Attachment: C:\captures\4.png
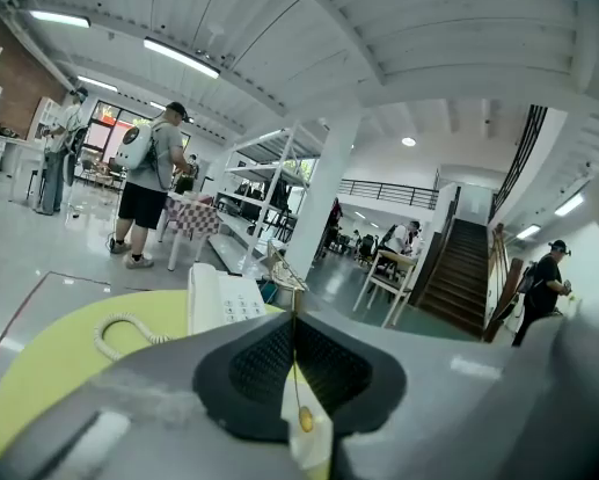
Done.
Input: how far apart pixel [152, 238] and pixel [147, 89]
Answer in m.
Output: That's roughly 3.36 m.
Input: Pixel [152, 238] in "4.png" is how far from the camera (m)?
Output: About 2.07 m from the camera.
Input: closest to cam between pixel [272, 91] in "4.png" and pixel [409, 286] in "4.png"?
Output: It looks like pixel [272, 91] in "4.png" is nearer.
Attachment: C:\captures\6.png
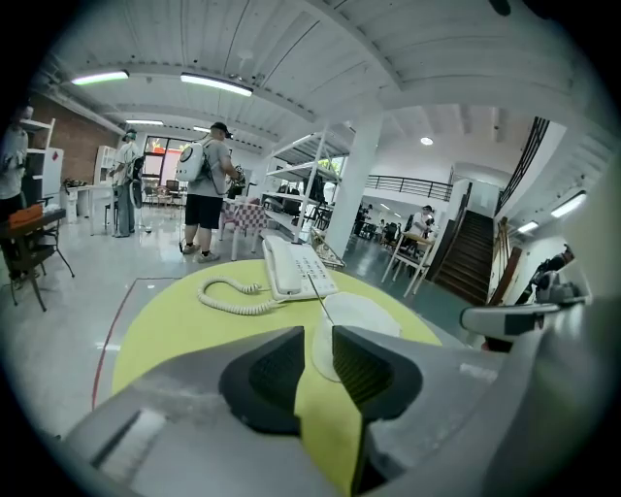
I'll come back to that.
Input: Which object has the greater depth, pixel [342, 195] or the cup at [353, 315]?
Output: Farther: pixel [342, 195]
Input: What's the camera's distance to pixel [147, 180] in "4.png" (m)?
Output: Roughly 1.15 m from the viewpoint.
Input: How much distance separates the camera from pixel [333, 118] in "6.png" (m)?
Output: I'd say 1.97 m.
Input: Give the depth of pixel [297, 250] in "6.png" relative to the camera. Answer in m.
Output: About 0.42 m.
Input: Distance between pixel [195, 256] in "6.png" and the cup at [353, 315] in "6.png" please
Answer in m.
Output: Approximately 2.15 m.
